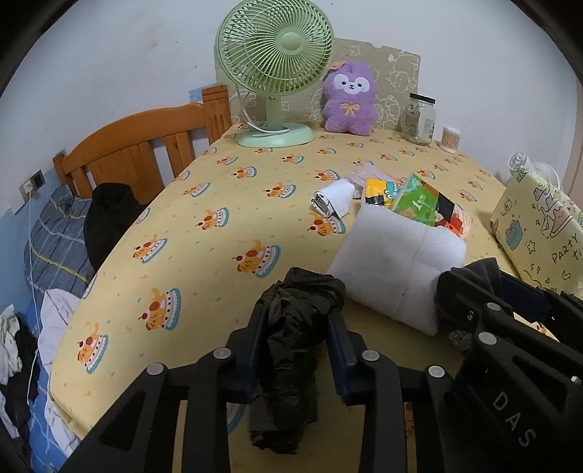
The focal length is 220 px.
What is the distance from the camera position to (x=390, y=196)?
0.625ft

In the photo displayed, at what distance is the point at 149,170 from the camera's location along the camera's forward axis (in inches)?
25.55

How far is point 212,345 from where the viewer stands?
0.420ft

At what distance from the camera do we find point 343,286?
131mm

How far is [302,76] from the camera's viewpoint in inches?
12.11

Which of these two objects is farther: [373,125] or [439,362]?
[373,125]

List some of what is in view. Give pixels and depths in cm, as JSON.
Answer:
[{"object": "folded white cloth", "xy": [396, 262], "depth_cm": 13.4}, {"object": "purple plush toy", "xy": [349, 98], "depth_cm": 43.6}, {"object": "crumpled black plastic bag", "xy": [291, 345], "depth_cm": 9.2}, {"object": "white pouch", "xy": [333, 200], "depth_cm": 21.7}]

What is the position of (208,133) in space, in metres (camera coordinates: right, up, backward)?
(-0.257, 0.363, -0.570)

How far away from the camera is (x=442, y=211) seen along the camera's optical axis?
0.504ft

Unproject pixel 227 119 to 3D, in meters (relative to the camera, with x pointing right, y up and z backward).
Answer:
(-0.195, 0.398, -0.554)

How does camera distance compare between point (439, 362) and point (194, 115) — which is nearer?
point (439, 362)

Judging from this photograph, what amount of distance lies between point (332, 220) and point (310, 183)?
0.085m

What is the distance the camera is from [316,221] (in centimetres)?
22.1

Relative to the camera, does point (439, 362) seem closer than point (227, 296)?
Yes

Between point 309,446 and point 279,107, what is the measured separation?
531 mm

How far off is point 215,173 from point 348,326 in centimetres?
30.0

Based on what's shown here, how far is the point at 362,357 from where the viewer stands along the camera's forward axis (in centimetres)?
7.4

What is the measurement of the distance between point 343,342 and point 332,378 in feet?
0.144
